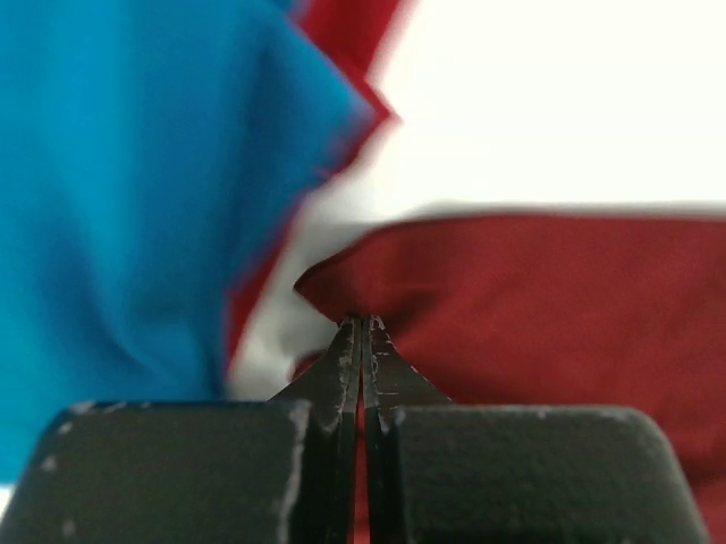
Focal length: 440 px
> How far is pixel column 587, row 27 from where the picture was taken (cm)? A rough figure will do. Just the number.
13
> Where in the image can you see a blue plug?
No blue plug in view
